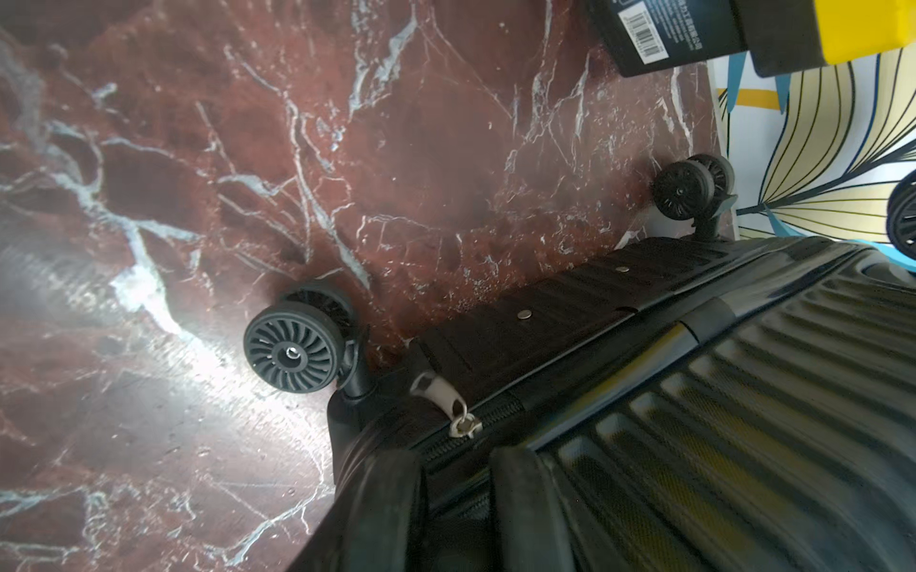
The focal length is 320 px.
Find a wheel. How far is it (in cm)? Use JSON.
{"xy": [682, 187], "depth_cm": 29.0}
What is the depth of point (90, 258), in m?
0.164
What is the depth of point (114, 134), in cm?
15.6
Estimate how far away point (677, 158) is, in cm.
33.0
